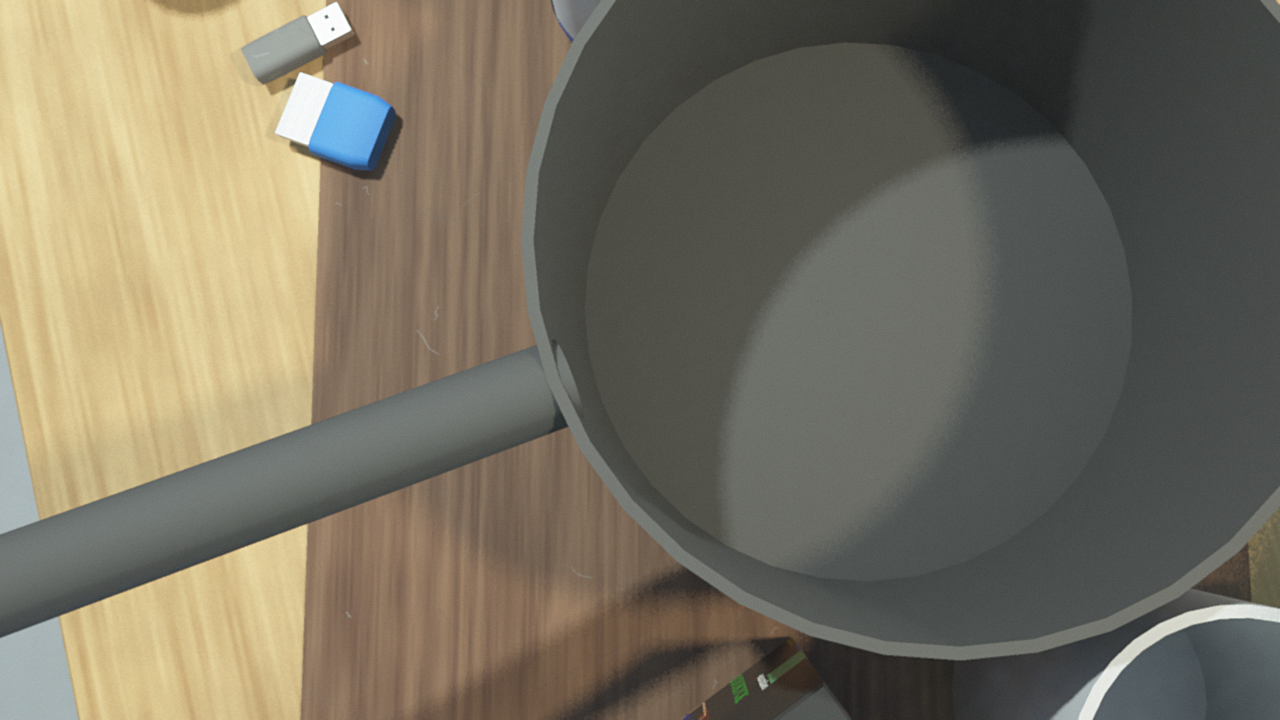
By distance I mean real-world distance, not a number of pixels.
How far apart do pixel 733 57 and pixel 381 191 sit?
0.133 m

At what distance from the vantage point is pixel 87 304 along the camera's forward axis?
0.370 meters

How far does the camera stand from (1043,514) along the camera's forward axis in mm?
346

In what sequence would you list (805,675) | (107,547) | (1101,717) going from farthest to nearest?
(1101,717)
(805,675)
(107,547)

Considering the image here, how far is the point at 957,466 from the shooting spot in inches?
13.75

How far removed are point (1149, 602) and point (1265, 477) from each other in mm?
43

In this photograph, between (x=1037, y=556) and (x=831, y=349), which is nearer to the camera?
(x=1037, y=556)

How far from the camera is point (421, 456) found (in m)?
0.240

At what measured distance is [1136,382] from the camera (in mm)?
341

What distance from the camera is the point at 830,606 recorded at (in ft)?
0.904

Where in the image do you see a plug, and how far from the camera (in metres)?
(296, 43), 0.366 metres

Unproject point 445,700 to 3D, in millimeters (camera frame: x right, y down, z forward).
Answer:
(-66, 116, 350)

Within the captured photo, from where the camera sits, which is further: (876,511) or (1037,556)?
(876,511)

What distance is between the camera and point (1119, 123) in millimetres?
328

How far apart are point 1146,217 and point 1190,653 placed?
0.144 metres

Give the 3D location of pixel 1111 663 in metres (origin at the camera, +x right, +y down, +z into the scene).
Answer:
(0.113, 0.072, 0.246)

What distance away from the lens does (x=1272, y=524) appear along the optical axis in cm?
34.9

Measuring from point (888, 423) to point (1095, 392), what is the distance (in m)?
0.071
